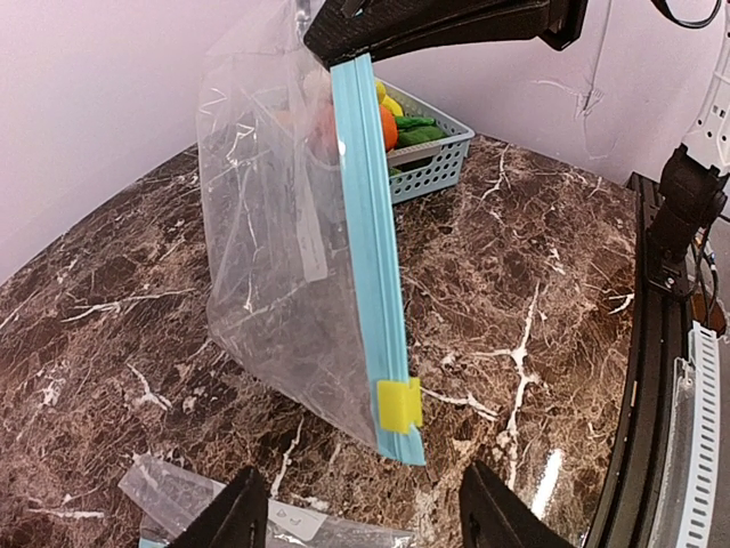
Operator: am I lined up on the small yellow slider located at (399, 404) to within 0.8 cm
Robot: No
